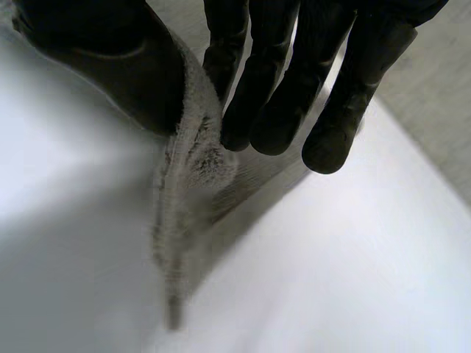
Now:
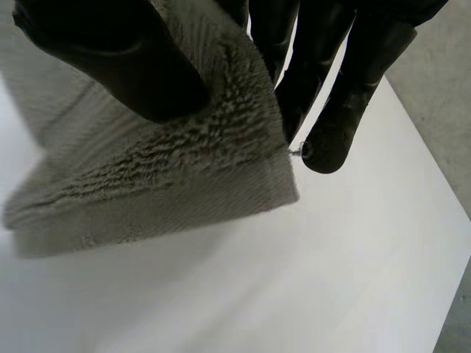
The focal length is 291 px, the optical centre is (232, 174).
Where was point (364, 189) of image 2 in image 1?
[428, 269]
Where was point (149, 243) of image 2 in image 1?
out of view
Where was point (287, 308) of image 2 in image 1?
out of view
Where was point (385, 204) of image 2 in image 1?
[452, 282]
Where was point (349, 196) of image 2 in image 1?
[419, 288]
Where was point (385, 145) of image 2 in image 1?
[423, 202]
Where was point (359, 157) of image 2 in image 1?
[408, 226]
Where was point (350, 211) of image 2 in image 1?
[427, 310]
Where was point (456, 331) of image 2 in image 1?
out of view
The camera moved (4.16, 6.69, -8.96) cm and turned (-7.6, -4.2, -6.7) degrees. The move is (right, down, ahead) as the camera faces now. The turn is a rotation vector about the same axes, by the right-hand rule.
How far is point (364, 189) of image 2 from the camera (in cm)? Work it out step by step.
Same point in image 1: (428, 269)
Lens distortion: small
Corrected for the turn = (428, 269) rotated by (7.6, 4.2, 6.7) degrees = (441, 255)
Parallax in x = 441 - 364 = 77 px
Pixels from centre = 441 - 232 = 209 px
Depth = (focal length * move right - pixels from centre * move ahead) / parallax = (291 * 4.16 - 209 * (-8.96)) / 77 = (1210.56 - (-1872.64)) / 77 = 3083.2 / 77 = 40.0 cm
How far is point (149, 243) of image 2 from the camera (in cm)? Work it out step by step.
Same point in image 1: out of view, so can't triangulate
Estimated depth: about 21.9 cm
